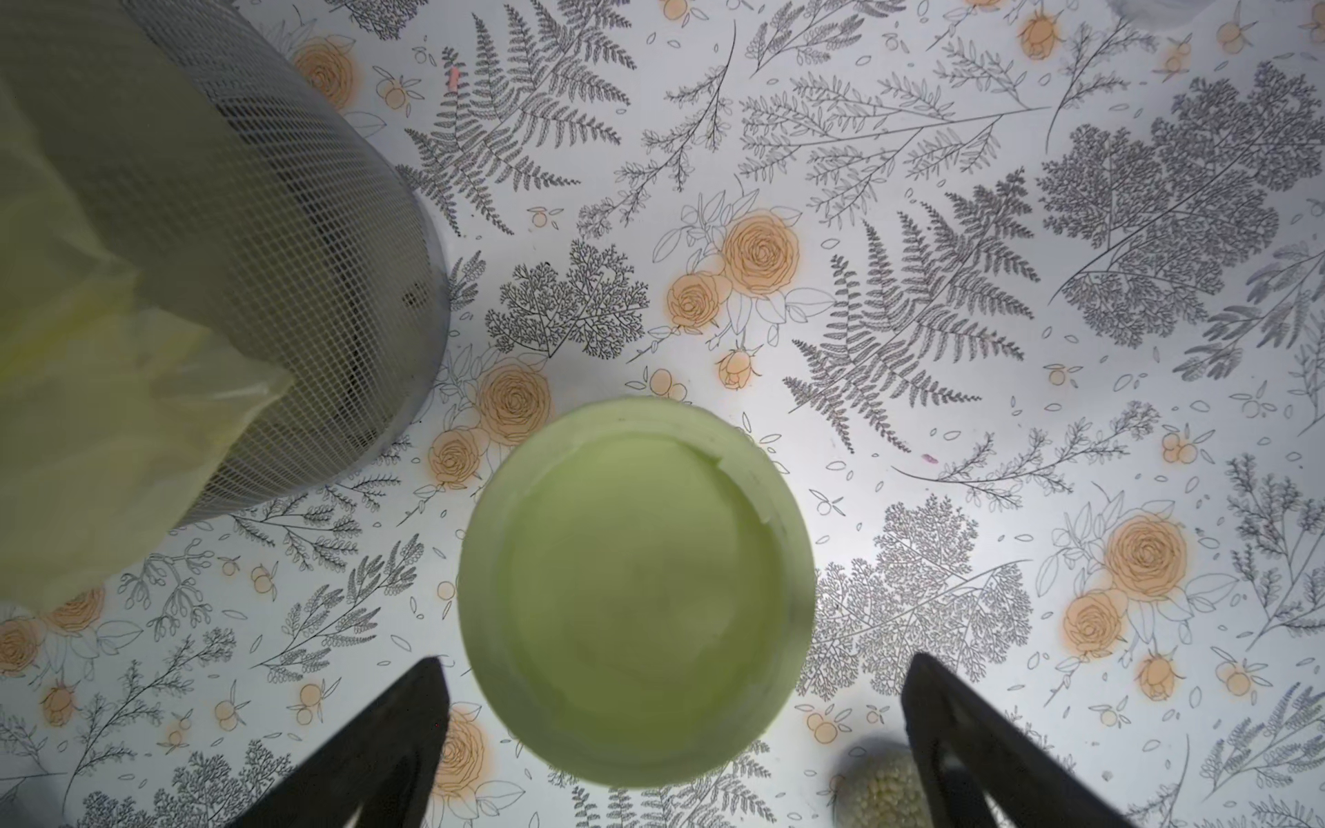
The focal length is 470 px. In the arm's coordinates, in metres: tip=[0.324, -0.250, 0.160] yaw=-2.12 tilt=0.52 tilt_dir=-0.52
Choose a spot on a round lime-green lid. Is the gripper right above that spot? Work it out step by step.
Round lime-green lid: pixel (636, 588)
Spot straight below the gripper: (671, 649)
Error right in the image: about -0.008 m
Error up in the image: about 0.013 m
Image right, in the arm's axes = (cos(yaw), sin(yaw)) = (cos(-2.12), sin(-2.12)) = (-0.522, -0.853)
Image up, in the arm's axes = (-sin(yaw), cos(yaw)) = (0.853, -0.522)
Move = error right * image right + error up * image up = -0.008 * (-0.522, -0.853) + 0.013 * (0.853, -0.522) = (0.015, 0.000) m
Target = tip + move = (0.324, -0.250) + (0.015, 0.000) = (0.339, -0.250) m
Length of the move = sqrt(0.015^2 + 0.000^2) = 0.015 m
Lined up (within 0.02 m)? 0.015 < 0.02, so yes
